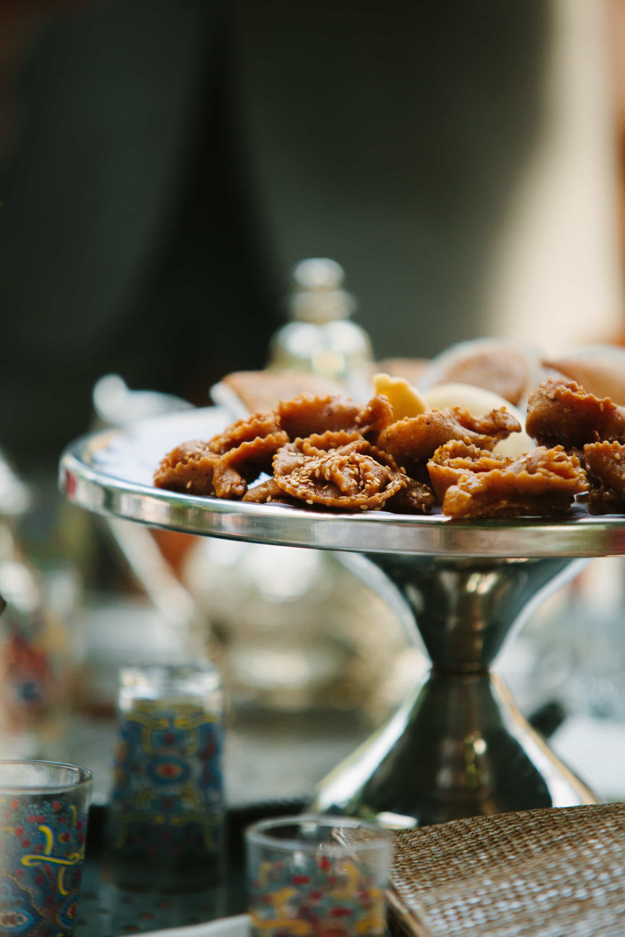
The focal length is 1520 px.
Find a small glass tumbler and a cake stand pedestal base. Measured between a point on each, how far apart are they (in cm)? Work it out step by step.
Small glass tumbler: pixel (169, 780), depth ≈ 69.5 cm
Cake stand pedestal base: pixel (458, 703), depth ≈ 67.1 cm
Gap across the image ≈ 13.6 cm
Depth gap = 69.5 − 67.1 = 2.4 cm
Total distance = √(gap across the image² + depth gap²) = √(13.6² + 2.4²) = 13.8 cm
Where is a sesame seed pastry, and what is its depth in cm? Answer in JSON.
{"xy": [519, 487], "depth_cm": 54.1}
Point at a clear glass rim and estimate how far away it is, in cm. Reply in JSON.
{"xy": [312, 847], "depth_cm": 50.2}
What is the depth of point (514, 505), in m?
0.547
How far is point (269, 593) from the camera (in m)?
0.935
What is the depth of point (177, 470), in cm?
59.7
